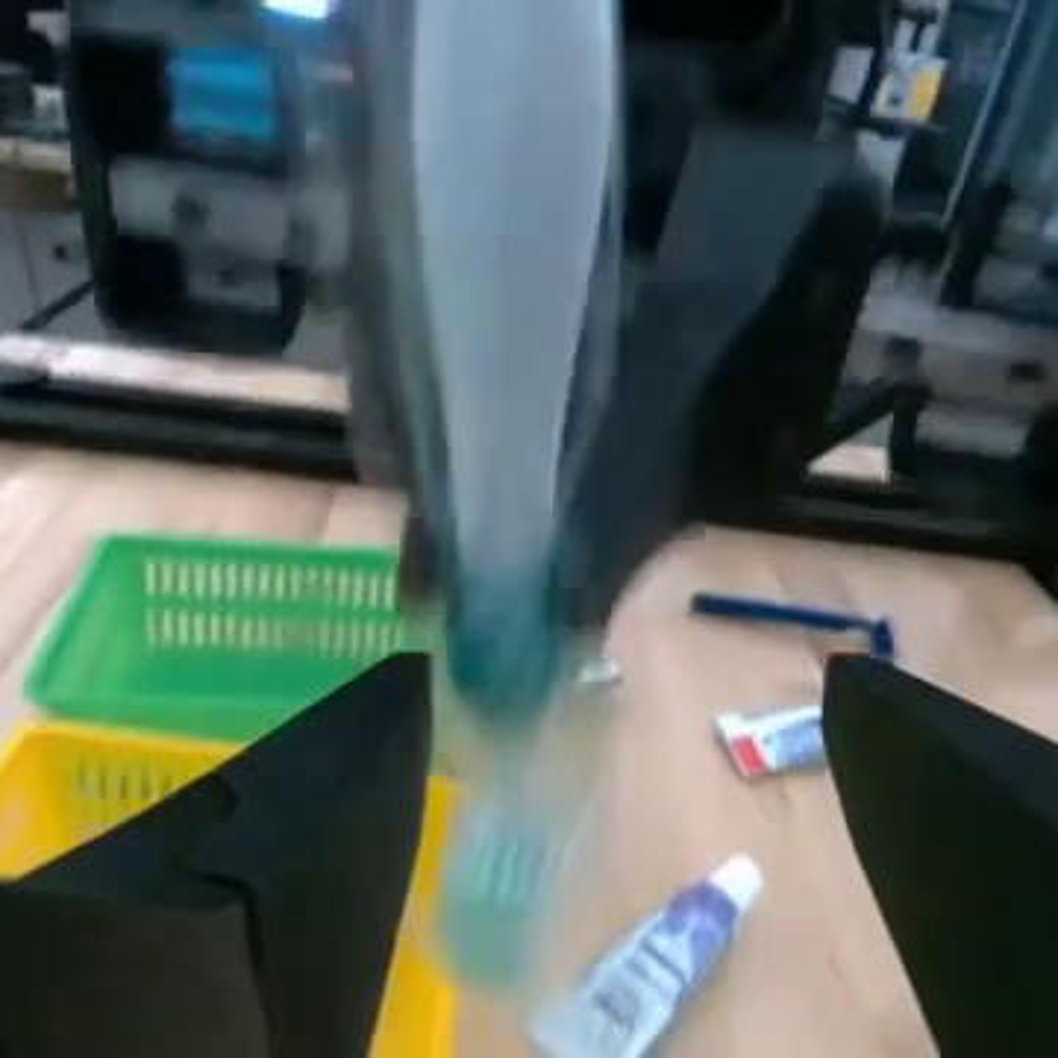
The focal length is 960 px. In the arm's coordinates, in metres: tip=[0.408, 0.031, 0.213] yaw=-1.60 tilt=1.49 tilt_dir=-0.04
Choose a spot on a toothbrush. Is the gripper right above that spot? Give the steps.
Toothbrush: at (486, 386)
Spot straight below the gripper: (637, 703)
Gap right in the image: about -0.022 m
Gap up in the image: about -0.012 m, after correcting for the viewing angle (in raw pixels, the point is above the landing spot)
Image right, in the arm's axes = (cos(yaw), sin(yaw)) = (cos(-1.60), sin(-1.60)) = (-0.029, -1.000)
Image up, in the arm's axes = (-sin(yaw), cos(yaw)) = (1.000, -0.029)
Move = gap right * image right + gap up * image up = -0.022 * (-0.029, -1.000) + (-0.012) * (1.000, -0.029) = (-0.011, 0.022) m
Goal = tip + move = (0.408, 0.031) + (-0.011, 0.022) = (0.397, 0.053) m
Length of the move = sqrt((-0.011)^2 + 0.022^2) = 0.025 m
Lined up (within 0.02 m)? 0.025 >= 0.02, so no
